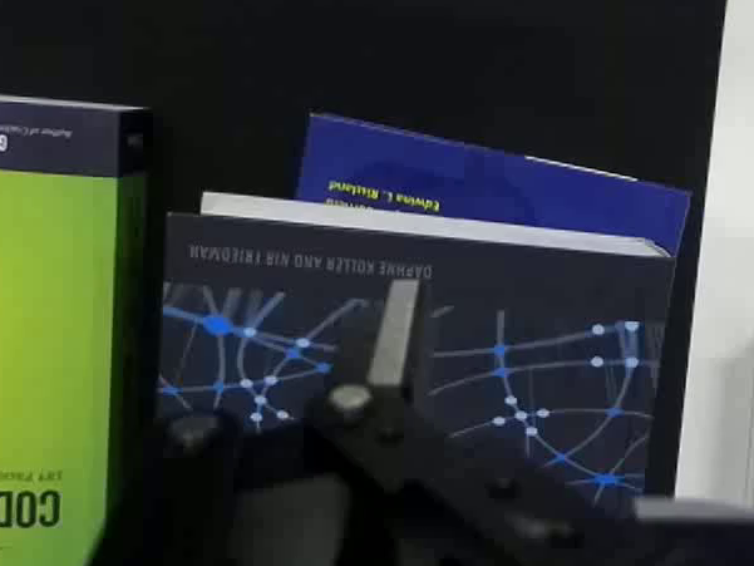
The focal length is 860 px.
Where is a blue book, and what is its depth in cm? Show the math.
Position in the image: (384, 167)
Edges: (304, 156), (687, 215)
Size in the image = sqrt((687 - 304)^2 + (215 - 156)^2) = 388 px
Real size: about 18.5 cm
Depth = focal length * real size / size in the image = 860 * 18.5 / 388 = 41.0 cm
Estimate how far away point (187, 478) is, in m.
0.099
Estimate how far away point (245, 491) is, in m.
0.104
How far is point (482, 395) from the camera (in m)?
0.365
